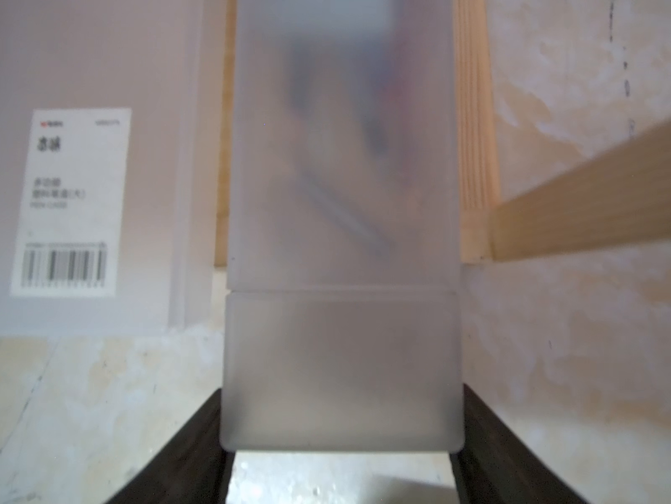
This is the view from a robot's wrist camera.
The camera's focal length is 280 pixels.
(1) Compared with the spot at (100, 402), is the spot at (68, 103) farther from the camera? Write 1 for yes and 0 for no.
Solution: 0
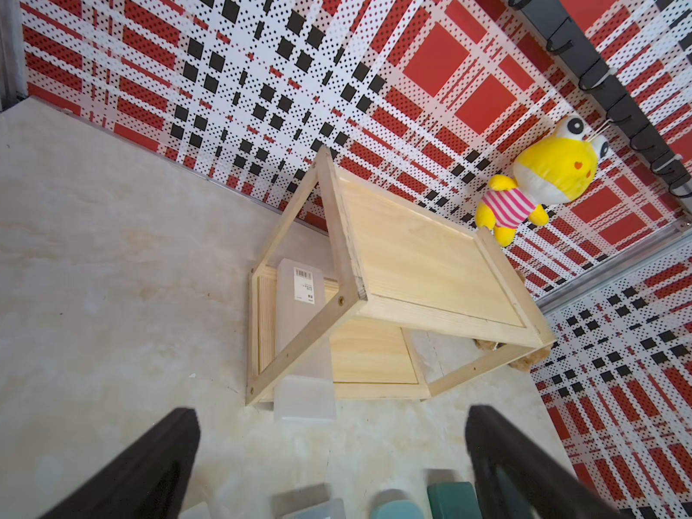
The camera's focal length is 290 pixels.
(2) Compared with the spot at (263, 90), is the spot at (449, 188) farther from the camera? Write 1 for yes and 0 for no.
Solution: 1
